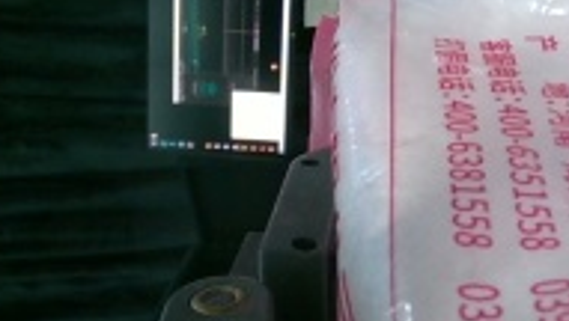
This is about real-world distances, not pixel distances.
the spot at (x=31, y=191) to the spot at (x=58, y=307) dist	0.41 meters
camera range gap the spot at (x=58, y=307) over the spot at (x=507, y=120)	2.23 meters
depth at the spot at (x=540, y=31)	0.11 meters
